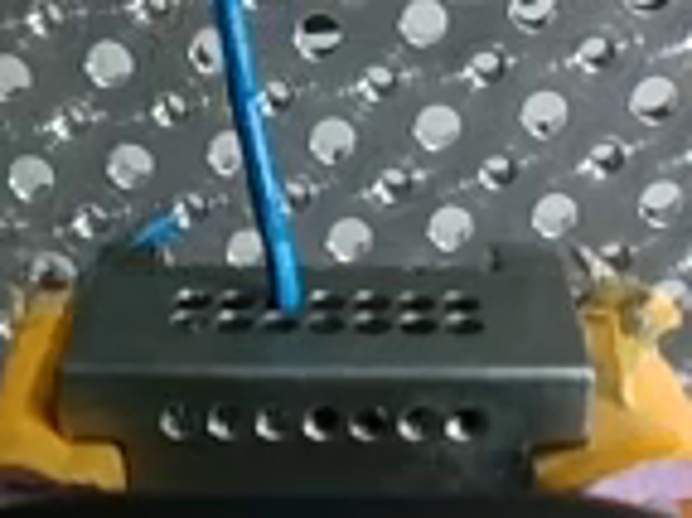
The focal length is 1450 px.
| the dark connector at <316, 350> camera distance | 0.12 m |
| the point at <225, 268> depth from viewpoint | 0.13 m |
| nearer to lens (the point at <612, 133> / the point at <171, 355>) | The point at <171, 355> |
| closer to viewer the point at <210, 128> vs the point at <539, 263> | The point at <539, 263> |
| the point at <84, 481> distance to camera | 0.12 m |
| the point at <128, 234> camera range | 0.29 m |
